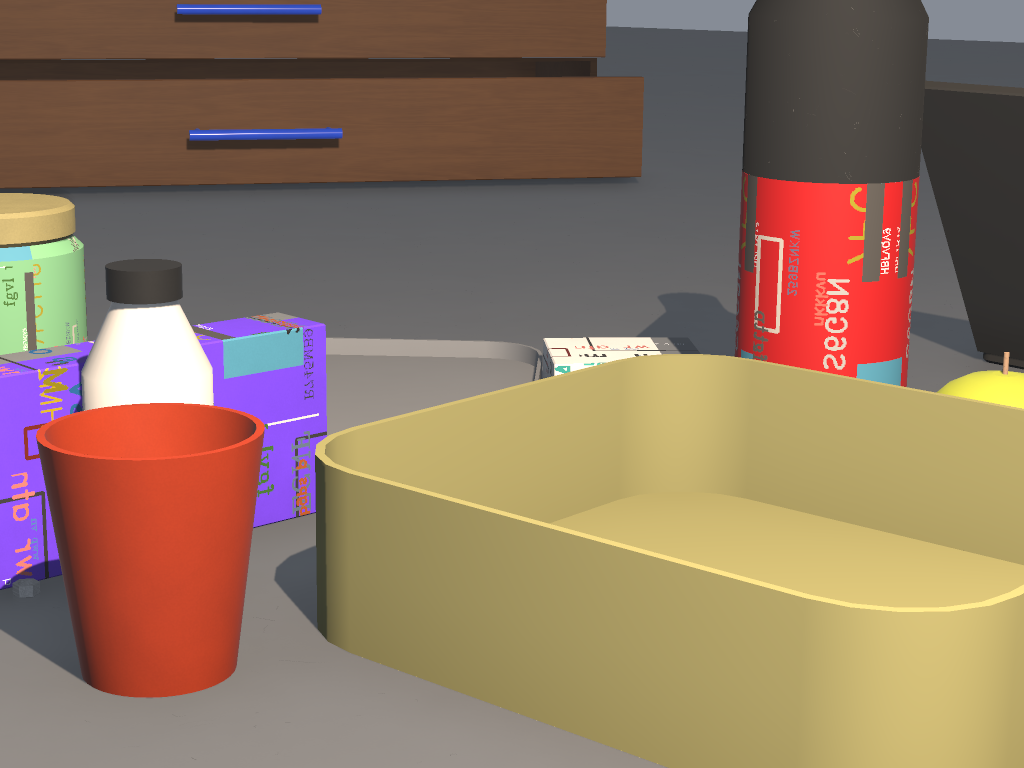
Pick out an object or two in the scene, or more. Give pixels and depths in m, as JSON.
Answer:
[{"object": "nut", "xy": [26, 588], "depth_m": 0.780}]

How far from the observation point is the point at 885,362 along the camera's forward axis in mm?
935

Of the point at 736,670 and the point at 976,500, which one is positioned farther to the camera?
the point at 976,500

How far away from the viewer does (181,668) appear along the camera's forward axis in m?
0.680

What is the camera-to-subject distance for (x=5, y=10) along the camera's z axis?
205.6 cm

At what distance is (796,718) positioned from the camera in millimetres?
590

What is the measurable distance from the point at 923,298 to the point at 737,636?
906mm

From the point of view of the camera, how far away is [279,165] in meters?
2.007

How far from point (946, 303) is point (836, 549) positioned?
63.7 centimetres

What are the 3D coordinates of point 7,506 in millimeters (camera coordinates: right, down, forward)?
(-210, 51, 784)

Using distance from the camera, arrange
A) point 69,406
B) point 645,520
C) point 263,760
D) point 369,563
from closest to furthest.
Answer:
point 263,760
point 369,563
point 69,406
point 645,520

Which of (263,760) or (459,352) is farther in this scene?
(459,352)

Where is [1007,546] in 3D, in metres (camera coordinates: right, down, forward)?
(0.218, 0.072, 0.831)

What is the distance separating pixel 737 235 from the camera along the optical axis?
1.758m

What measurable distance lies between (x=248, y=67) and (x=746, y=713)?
1996 mm

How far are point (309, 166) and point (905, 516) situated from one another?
1253mm

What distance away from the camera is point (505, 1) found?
7.150 ft

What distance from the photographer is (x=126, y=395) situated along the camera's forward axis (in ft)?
2.411
